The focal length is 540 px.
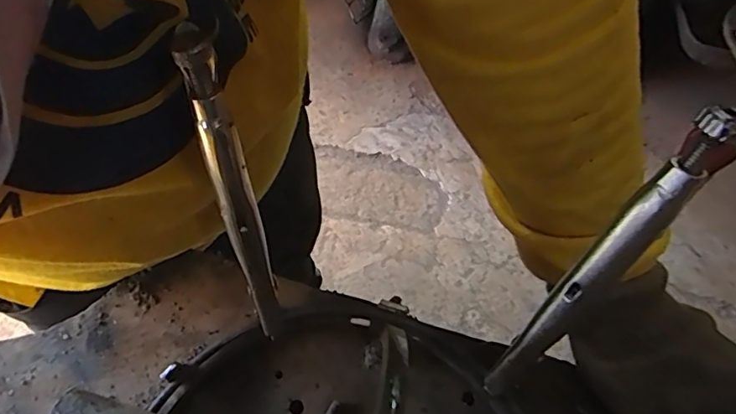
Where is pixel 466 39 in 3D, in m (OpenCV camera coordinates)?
(0.043, -0.076, 0.248)

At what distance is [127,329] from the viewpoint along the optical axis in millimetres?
309

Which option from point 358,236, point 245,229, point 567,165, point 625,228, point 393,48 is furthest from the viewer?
point 393,48

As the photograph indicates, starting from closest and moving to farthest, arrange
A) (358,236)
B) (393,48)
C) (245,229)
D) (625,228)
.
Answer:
(625,228)
(245,229)
(358,236)
(393,48)

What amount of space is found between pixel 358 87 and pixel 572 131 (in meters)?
1.298

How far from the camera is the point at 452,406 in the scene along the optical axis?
31.6cm

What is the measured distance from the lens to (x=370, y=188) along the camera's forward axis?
1366 millimetres

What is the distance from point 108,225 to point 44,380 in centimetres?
11.7

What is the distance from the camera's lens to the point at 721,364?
0.998 ft

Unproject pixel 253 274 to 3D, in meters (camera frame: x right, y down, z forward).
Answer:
(-0.054, 0.031, 0.246)

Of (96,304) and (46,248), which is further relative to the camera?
(96,304)

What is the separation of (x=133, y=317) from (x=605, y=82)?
0.921 feet

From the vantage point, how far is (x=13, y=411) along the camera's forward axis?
0.282 meters

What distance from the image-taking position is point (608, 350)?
31.3cm

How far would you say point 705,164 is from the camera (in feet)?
0.609

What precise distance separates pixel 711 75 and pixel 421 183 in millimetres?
714

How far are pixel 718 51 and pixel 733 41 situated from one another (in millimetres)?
35

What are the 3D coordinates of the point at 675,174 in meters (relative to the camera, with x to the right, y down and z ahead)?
(0.099, -0.011, 0.188)

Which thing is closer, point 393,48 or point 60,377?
point 60,377

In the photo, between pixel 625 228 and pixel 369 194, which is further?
pixel 369 194

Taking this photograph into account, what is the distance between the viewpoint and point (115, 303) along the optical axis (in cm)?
31.3

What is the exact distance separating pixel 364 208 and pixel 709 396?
1058 millimetres

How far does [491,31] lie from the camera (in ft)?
0.777
